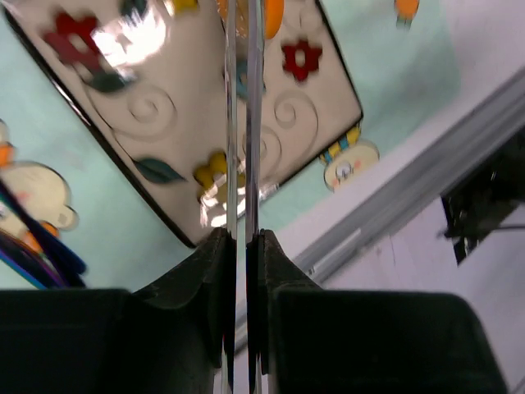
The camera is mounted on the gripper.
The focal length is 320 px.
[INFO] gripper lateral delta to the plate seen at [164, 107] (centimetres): left by 6.7
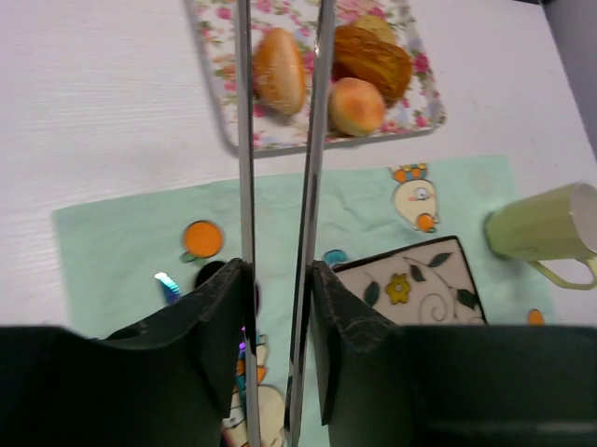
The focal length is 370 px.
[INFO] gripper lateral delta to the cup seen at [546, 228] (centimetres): right by 28.7
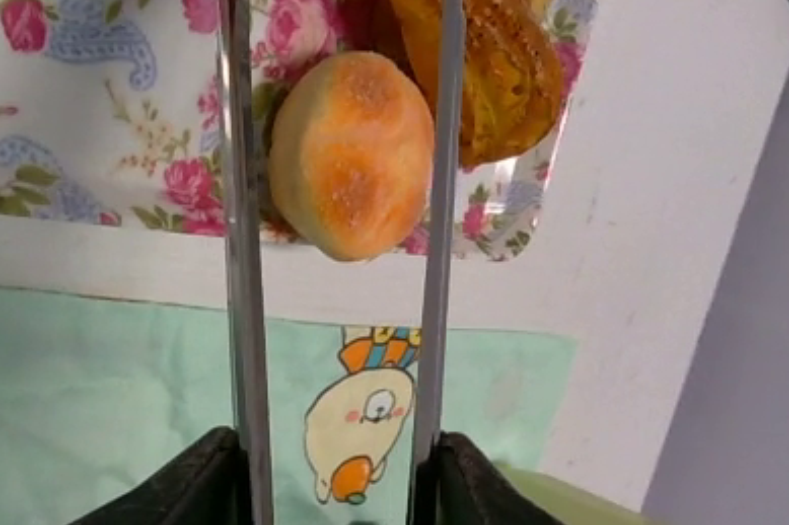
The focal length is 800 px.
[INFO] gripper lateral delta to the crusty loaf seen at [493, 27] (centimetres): right by 4.5
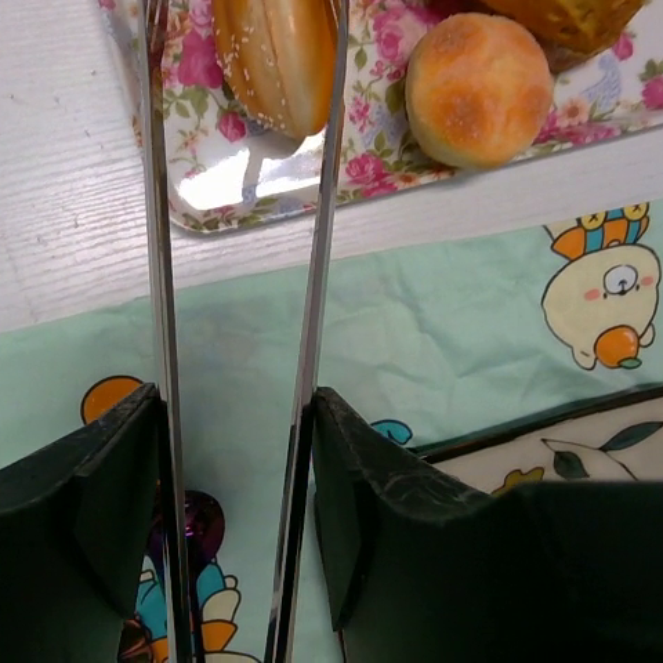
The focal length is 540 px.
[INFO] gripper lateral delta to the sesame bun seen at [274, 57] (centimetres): right by 1.1
